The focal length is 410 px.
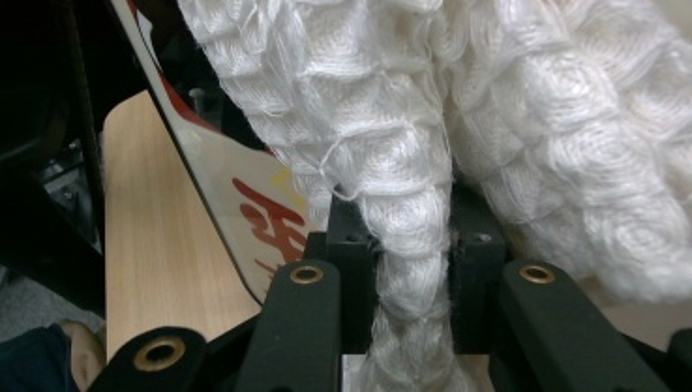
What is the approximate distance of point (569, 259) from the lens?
0.248 ft

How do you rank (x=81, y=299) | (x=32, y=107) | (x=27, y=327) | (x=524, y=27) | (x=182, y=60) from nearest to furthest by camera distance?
(x=524, y=27) < (x=182, y=60) < (x=32, y=107) < (x=81, y=299) < (x=27, y=327)

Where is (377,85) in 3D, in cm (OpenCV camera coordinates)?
(0.6, -1.9, 7.1)

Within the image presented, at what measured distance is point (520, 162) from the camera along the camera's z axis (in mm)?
73

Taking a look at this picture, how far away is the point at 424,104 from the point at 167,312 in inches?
11.37

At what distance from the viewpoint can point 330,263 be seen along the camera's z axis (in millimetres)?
78

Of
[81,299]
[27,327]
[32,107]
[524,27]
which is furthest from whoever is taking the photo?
[27,327]

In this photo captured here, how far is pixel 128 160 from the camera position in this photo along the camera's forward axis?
1.320ft

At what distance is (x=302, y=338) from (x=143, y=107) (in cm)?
44.8

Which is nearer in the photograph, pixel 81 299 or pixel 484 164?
pixel 484 164

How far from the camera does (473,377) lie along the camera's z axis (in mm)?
85

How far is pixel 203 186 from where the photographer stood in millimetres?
189

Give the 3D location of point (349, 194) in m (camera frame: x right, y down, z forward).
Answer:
(0.001, 0.000, 0.083)

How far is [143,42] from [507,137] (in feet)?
0.429

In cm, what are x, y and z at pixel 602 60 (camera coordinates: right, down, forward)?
(4.3, -2.3, 6.6)

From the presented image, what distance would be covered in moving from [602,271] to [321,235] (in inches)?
2.13

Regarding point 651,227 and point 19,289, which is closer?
point 651,227

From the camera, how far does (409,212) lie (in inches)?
2.97

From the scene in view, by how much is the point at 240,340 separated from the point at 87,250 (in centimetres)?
42.6

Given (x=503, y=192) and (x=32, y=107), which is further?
(x=32, y=107)

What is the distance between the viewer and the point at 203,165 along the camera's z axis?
0.177 metres

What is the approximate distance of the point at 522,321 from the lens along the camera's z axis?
61 millimetres

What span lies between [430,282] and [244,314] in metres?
0.233
